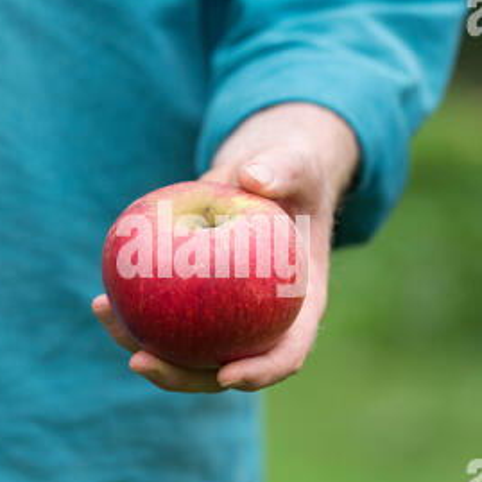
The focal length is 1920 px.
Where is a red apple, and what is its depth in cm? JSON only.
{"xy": [203, 273], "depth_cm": 79.3}
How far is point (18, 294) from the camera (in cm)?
96.5
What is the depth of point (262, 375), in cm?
75.8
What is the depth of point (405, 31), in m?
0.977
